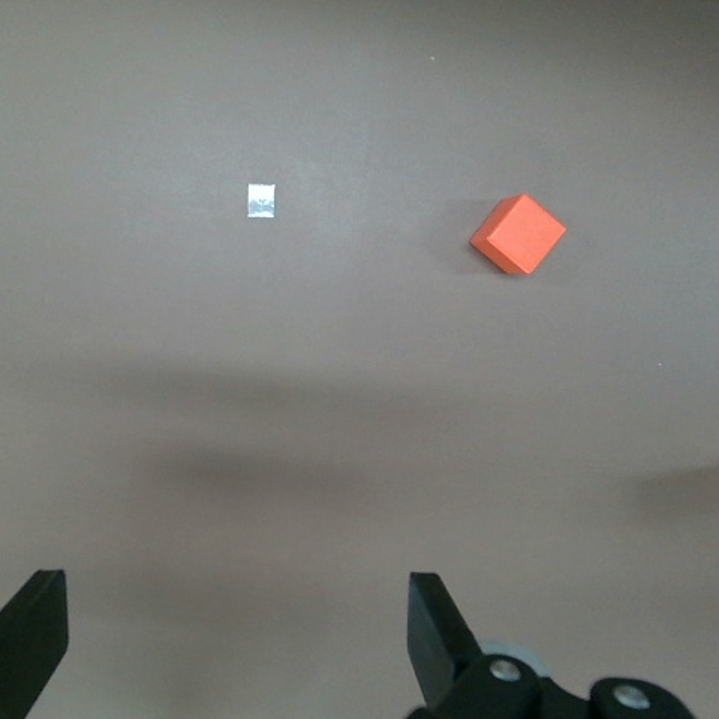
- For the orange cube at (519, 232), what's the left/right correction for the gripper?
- 8.5 inches to the right.
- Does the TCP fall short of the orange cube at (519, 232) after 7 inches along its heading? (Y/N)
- Y.
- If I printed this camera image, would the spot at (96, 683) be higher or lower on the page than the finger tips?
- Lower.
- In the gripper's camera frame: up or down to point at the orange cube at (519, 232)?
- Up.
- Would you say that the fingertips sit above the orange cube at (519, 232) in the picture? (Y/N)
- N.
